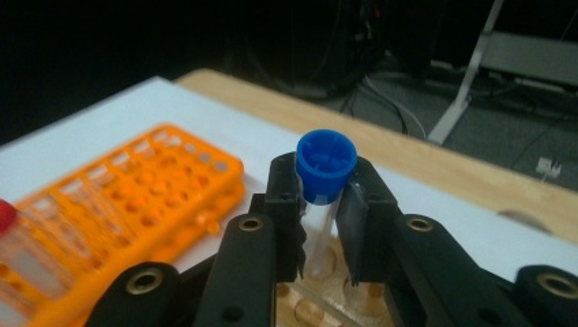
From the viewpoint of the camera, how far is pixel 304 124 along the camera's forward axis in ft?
1.40

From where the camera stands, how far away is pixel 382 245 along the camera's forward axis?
3.05 inches

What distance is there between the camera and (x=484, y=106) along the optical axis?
60.82 inches

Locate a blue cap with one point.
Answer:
[327,162]

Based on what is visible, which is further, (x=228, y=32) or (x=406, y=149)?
(x=228, y=32)

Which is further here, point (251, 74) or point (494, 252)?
point (251, 74)

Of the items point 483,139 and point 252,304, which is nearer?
point 252,304

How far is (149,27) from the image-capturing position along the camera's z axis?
1.13 m

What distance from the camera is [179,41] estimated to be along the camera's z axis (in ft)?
4.20

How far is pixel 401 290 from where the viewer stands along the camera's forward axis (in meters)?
0.07

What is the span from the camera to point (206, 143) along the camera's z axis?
0.29 meters

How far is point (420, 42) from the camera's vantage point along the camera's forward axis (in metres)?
1.47

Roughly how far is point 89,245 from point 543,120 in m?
1.88

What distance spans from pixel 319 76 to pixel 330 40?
0.20 metres

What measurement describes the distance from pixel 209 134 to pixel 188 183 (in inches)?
5.76

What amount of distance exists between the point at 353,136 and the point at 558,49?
4.361 ft

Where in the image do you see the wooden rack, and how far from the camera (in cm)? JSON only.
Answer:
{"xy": [321, 300], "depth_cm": 13.8}

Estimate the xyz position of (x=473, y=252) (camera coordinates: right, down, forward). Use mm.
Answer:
(154, 75, 244)

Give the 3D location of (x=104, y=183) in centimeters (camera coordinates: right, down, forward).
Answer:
(-16.1, 1.8, 25.7)
